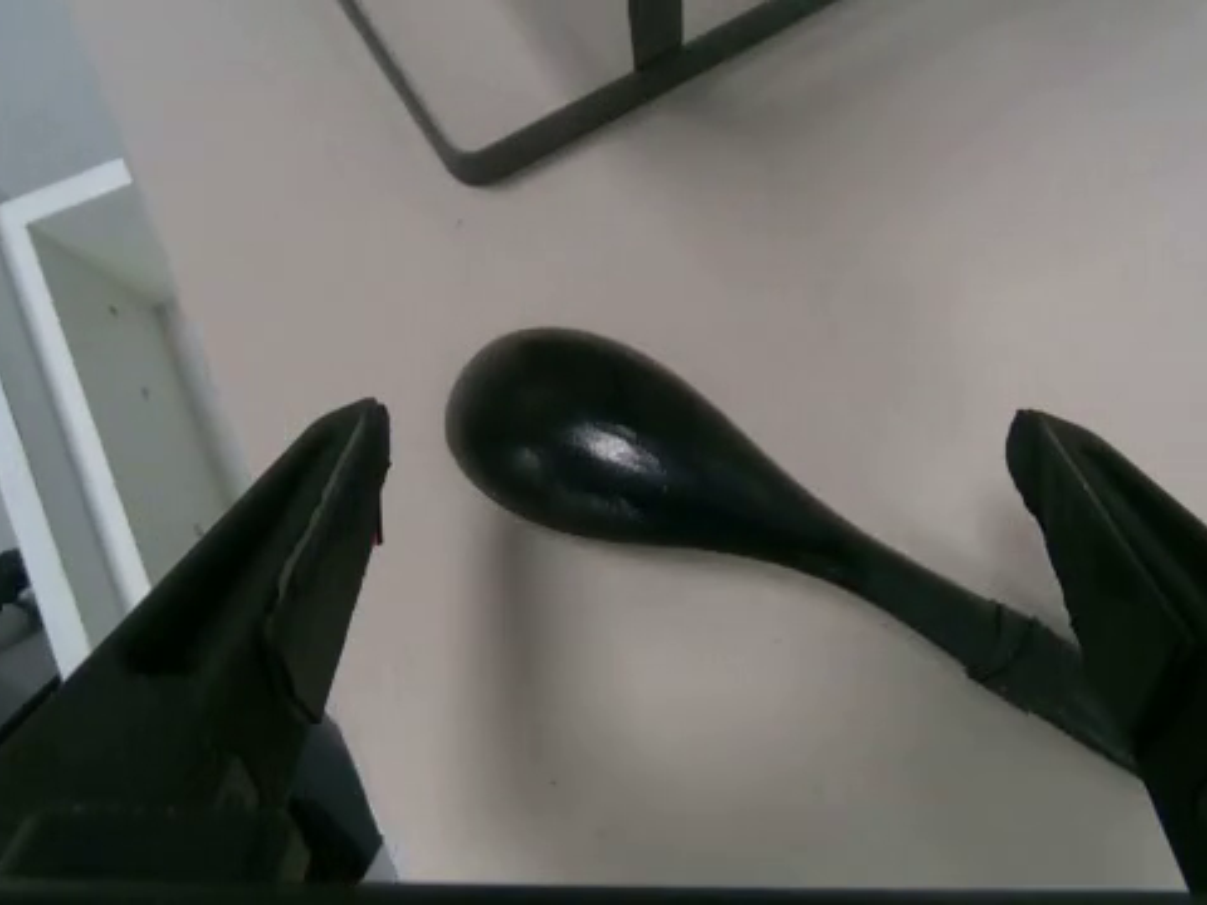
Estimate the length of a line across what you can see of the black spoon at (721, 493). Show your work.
Physical size ≈ 13.8 cm
Edge pixels: (455, 382), (1054, 632)
Apparent size = √((1054 - 455)² + (632 - 382)²) = 649 px
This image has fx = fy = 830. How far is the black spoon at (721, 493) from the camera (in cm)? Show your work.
Distance from the camera = focal length · physical size / apparent size = 830 · 13.8 / 649 = 17.6 cm
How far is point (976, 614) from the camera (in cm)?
16.8
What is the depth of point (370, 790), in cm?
16.5
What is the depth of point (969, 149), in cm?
21.6
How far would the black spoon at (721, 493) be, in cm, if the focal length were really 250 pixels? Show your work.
Distance from the camera = focal length · physical size / apparent size = 250 · 13.8 / 649 = 5.3 cm
